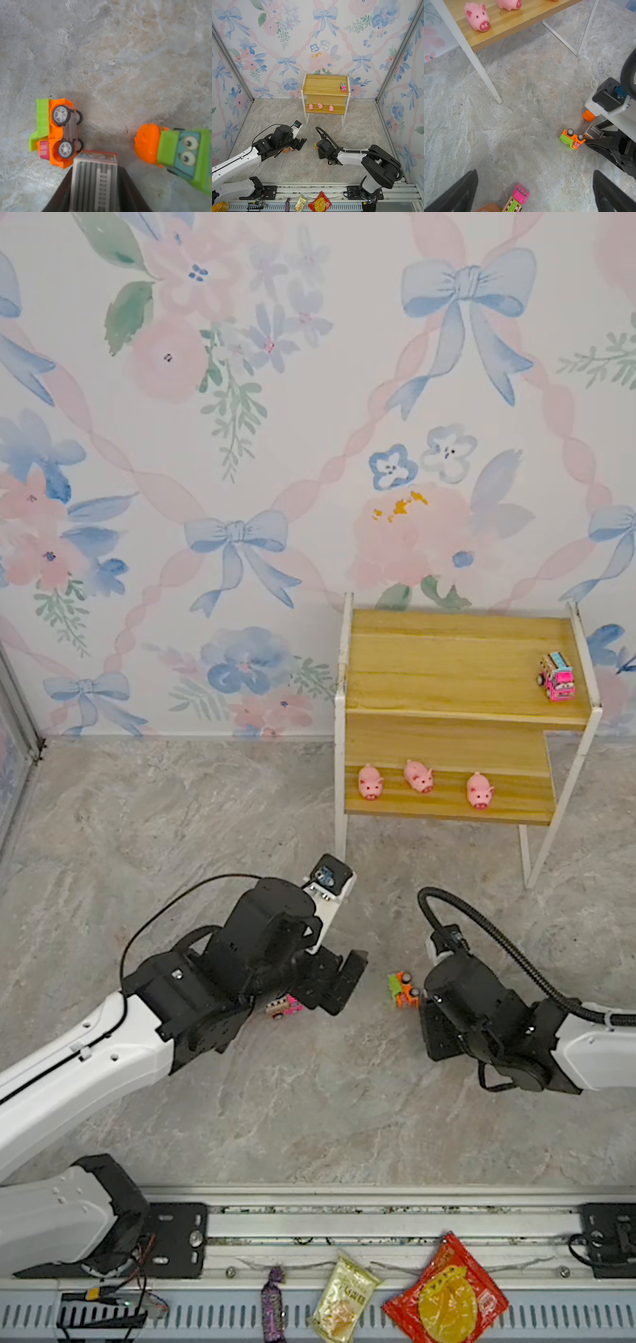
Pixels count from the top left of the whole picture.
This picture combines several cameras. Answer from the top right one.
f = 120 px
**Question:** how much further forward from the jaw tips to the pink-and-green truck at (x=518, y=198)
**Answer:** Roughly 6.2 centimetres.

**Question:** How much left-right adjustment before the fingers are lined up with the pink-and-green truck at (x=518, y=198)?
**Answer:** 2.6 centimetres left to line up with the pink-and-green truck at (x=518, y=198).

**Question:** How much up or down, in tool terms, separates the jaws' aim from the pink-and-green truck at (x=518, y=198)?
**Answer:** You need 14.2 centimetres down.

